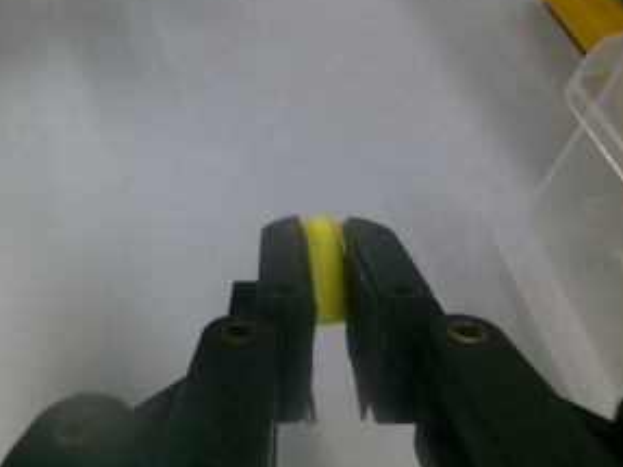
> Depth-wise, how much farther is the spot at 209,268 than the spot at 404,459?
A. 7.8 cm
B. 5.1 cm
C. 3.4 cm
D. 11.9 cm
C. 3.4 cm
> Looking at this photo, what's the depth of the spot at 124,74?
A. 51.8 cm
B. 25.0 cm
B. 25.0 cm
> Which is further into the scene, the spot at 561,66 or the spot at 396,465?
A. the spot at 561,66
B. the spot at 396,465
A. the spot at 561,66
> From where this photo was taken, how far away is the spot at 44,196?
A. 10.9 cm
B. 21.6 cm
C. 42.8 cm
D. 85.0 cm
B. 21.6 cm
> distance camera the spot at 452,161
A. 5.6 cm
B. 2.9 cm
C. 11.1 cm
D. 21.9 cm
D. 21.9 cm
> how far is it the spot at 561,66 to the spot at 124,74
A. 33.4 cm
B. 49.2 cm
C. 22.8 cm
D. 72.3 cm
C. 22.8 cm
